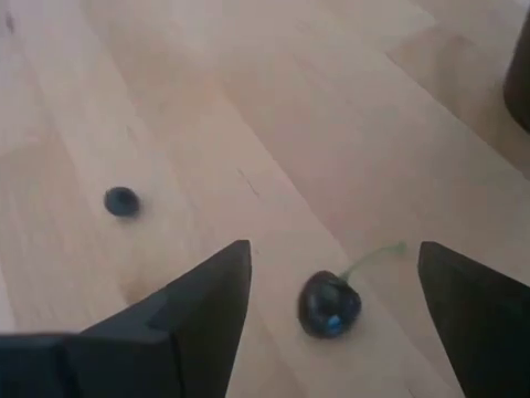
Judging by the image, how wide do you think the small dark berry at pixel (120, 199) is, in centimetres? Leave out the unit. 1.8
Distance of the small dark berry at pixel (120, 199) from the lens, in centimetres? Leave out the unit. 19.1
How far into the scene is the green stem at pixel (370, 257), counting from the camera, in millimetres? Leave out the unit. 172
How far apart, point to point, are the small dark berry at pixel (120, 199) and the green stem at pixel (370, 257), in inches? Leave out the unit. 5.3
